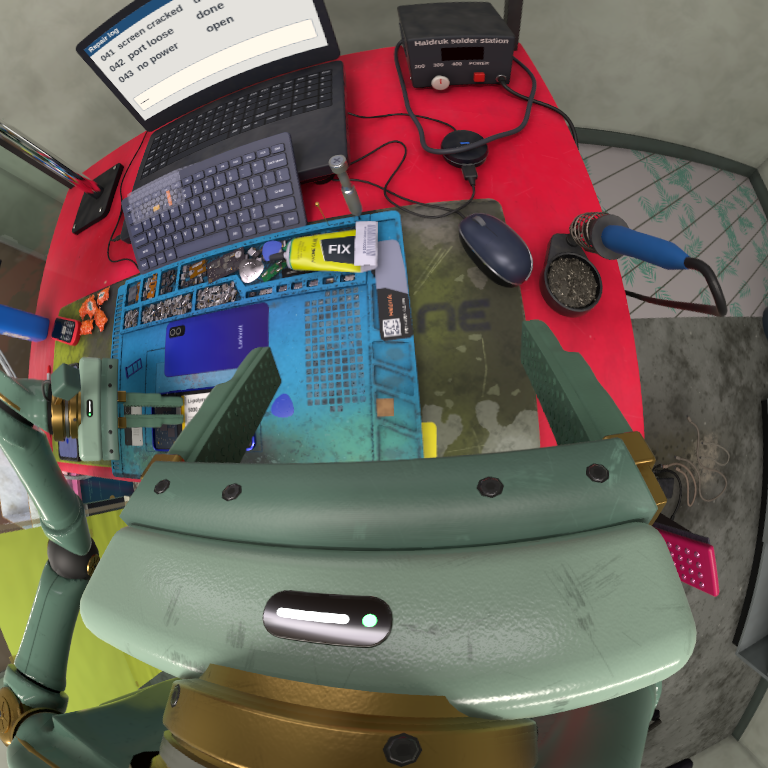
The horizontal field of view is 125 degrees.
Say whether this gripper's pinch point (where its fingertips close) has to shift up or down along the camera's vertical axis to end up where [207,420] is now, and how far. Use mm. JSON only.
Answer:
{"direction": "down", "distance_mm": 27}

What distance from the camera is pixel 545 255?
1.134 feet

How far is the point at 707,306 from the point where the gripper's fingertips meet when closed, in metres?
0.22

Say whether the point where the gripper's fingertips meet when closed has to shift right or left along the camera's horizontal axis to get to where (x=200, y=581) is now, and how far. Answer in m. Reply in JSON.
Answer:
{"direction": "left", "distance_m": 0.035}

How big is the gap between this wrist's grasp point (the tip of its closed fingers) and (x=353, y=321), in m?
0.23

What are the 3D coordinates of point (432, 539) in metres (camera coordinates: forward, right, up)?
(0.051, 0.008, -0.024)

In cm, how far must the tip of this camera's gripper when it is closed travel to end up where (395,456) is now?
21.4

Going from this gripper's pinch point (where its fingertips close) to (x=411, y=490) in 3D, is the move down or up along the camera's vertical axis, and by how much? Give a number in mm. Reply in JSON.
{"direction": "down", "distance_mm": 33}

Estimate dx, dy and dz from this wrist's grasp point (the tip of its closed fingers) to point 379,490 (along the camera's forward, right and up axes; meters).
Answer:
(-0.091, -0.005, -0.033)

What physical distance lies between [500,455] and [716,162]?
7.114ft

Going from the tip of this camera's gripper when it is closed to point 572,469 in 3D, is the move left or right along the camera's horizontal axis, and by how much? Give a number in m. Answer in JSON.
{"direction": "right", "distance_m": 0.030}

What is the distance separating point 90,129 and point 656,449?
93.28 inches

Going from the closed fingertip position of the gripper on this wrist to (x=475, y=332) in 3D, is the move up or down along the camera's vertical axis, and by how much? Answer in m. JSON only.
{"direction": "up", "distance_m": 0.039}

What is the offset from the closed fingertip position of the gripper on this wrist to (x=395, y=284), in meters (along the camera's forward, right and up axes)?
(0.209, 0.008, 0.091)

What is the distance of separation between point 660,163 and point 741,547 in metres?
1.73

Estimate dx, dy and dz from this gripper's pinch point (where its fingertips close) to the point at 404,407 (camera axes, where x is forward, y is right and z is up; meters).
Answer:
(0.199, 0.016, -0.037)

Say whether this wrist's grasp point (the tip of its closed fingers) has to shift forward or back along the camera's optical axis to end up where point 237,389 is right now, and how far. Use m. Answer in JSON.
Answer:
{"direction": "back", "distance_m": 0.026}

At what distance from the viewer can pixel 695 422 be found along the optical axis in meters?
0.93

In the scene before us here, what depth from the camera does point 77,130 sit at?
70.6 centimetres

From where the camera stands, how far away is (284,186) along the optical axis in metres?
0.36
